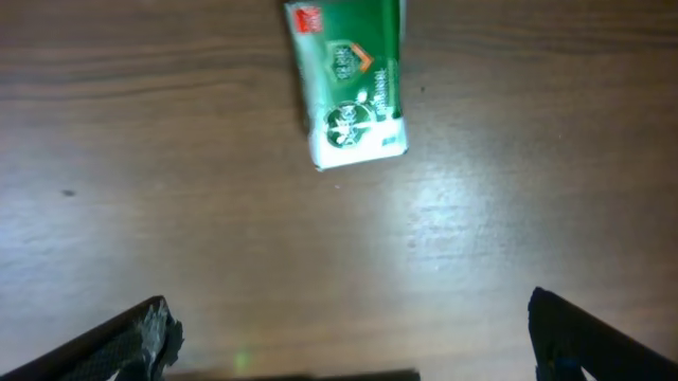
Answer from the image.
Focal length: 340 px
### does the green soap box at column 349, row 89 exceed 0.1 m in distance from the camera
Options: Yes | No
Yes

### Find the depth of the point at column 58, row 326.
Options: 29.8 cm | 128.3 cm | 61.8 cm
29.8 cm

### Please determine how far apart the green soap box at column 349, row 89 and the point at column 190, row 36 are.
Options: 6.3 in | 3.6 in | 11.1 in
3.6 in

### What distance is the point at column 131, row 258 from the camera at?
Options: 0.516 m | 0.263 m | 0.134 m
0.263 m

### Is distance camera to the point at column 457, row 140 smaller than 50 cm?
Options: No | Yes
Yes

